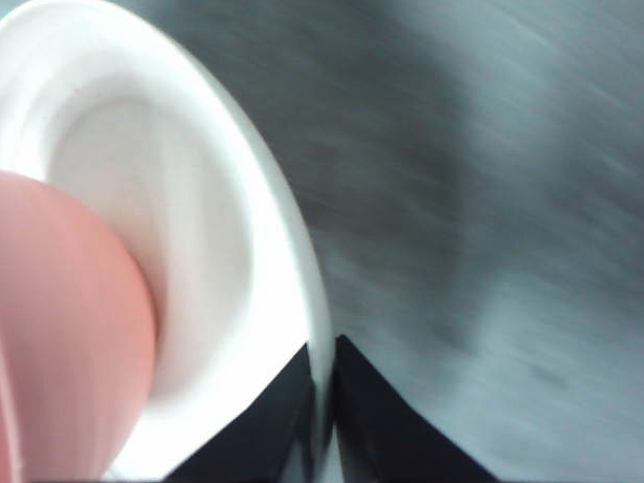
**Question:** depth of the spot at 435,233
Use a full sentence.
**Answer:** The spot at 435,233 appears at a camera distance of 0.147 meters.

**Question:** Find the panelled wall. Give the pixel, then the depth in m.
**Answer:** I can't see the panelled wall here.

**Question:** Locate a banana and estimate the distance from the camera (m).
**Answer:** This photo doesn't show any banana.

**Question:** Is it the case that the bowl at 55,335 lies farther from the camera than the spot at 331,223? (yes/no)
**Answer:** no

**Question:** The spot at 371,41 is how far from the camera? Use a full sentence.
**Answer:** The distance from the camera to the spot at 371,41 comes out to 0.150 meters.

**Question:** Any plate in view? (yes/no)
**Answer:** yes

